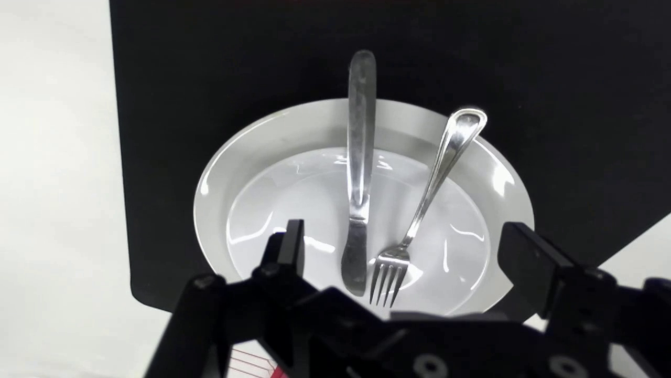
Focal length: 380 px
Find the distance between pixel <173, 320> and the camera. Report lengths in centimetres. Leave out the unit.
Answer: 9.3
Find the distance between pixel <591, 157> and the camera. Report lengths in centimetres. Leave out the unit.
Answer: 24.2
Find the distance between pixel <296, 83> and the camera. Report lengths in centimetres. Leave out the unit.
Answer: 23.3
